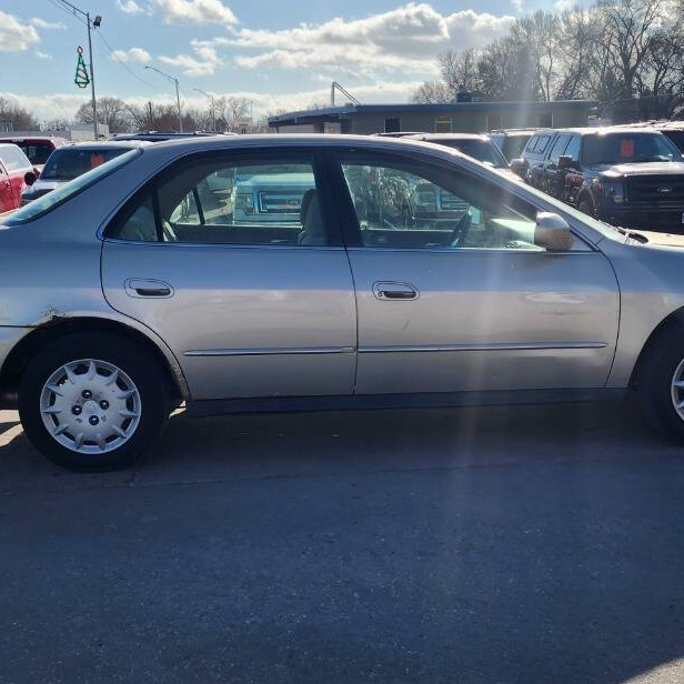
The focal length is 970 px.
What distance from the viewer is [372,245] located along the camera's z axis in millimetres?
5169

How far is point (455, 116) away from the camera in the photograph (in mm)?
49733

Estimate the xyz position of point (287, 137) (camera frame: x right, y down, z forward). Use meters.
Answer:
(-0.30, -1.15, 5.51)

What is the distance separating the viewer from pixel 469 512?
451 cm

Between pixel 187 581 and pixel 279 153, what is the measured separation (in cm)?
245

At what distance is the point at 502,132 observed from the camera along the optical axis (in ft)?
87.5

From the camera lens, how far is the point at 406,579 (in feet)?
12.6

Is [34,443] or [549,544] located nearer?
[549,544]

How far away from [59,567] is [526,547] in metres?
1.97

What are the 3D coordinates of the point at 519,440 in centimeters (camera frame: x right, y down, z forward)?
(104, 57, 560)

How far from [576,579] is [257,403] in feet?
6.73

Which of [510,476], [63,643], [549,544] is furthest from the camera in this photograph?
[510,476]

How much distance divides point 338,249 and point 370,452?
1.16 metres

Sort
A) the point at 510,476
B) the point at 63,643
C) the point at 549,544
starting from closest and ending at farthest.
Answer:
the point at 63,643 → the point at 549,544 → the point at 510,476

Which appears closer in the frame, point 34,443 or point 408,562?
point 408,562

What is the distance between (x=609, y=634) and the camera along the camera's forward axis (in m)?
3.36

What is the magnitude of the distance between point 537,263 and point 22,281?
2661 millimetres

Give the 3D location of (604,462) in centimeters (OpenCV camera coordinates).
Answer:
(142, 65, 514)

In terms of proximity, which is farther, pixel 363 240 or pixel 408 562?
pixel 363 240

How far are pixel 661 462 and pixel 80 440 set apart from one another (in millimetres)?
3081

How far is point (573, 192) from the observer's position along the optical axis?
17589mm

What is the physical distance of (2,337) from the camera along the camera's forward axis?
5.02 m

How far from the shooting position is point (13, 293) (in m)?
5.01
